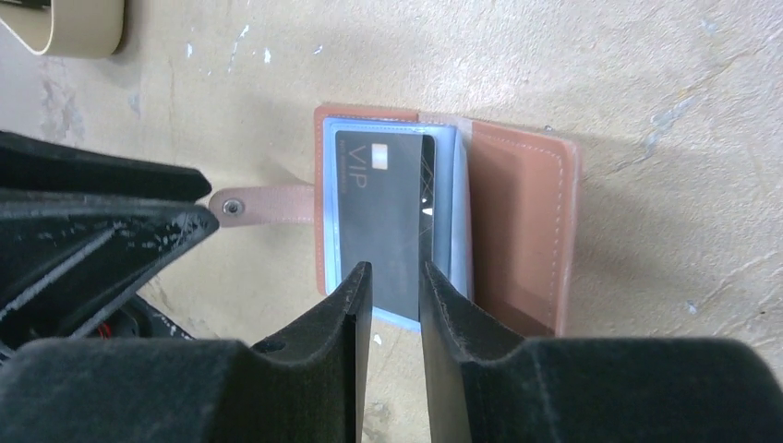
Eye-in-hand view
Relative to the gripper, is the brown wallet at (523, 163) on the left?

no

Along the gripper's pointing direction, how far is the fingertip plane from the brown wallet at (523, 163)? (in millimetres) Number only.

33

